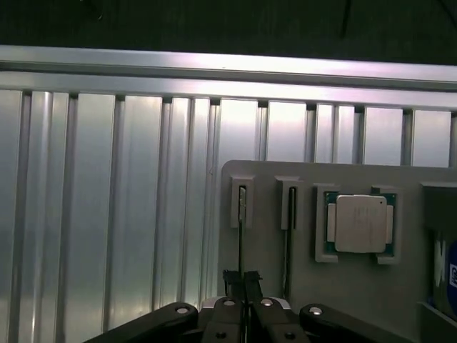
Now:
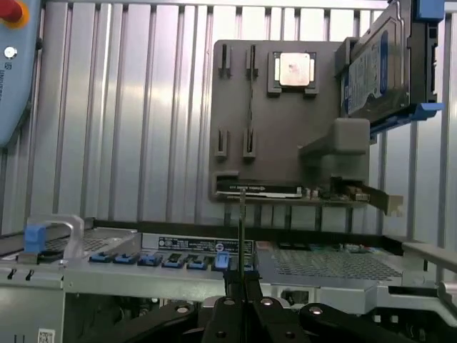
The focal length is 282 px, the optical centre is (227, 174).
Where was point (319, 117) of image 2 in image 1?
[395, 295]
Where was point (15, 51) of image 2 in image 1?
out of view
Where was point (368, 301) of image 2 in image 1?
out of view
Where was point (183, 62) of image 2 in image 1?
[169, 192]
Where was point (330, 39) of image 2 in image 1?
[414, 160]
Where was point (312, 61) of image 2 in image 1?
[390, 208]
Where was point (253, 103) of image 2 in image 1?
[288, 271]
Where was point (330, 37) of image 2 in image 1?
[412, 155]
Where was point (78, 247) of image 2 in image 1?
out of view
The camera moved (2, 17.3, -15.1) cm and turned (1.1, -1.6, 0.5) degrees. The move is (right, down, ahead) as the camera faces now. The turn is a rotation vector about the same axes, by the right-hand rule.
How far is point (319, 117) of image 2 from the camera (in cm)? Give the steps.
In image 1: (395, 295)
Lens distortion: small
Without the rotation = (395, 295) rotated by (-1.1, 1.6, -0.5) degrees = (408, 302)
Shift in y = 302 − 117 = 185 px
Pixels from centre = 302 − 174 = 128 px
Depth = (focal length × move down − pixels from centre × move ahead) ÷ shift = (282 × 17.3 − 128 × (-15.1)) ÷ 185 = (4878.6 − (-1932.8)) ÷ 185 = 6811.4 ÷ 185 = 36.8 cm
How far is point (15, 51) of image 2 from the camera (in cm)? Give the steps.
In image 1: out of view, so can't triangulate
Depth ≈ 36.2 cm
